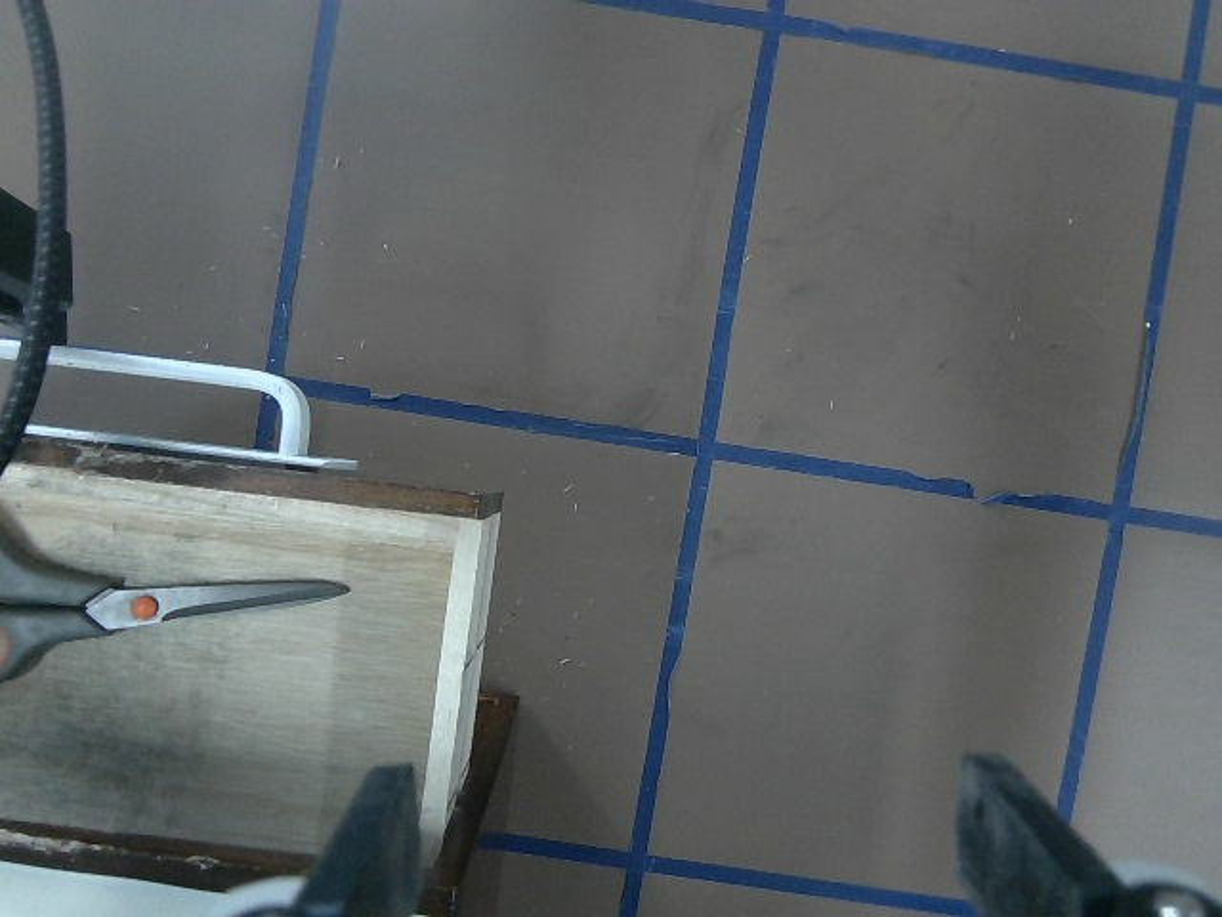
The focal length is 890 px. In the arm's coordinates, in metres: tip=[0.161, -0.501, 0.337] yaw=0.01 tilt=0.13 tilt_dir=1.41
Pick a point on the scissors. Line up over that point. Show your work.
Scissors: at (52, 602)
Spot straight below the gripper: (629, 579)
Offset right in the image ≈ -0.212 m
Offset up in the image ≈ 0.016 m, after correcting for the viewing angle (in raw pixels, the point is below the landing spot)
Image right, in the arm's axes = (cos(yaw), sin(yaw)) = (cos(0.01), sin(0.01)) = (1.000, 0.010)
Image up, in the arm's axes = (-sin(yaw), cos(yaw)) = (-0.010, 1.000)
Move = offset right × image right + offset up × image up = -0.212 × (1.000, 0.010) + 0.016 × (-0.010, 1.000) = (-0.212, 0.014) m
Target = tip + move = (0.161, -0.501) + (-0.212, 0.014) = (-0.051, -0.487) m
Distance to move = √((-0.212)² + 0.014²) = 0.212 m
Lined up to begin with (within 0.02 m)? 0.212 ≥ 0.02, so no
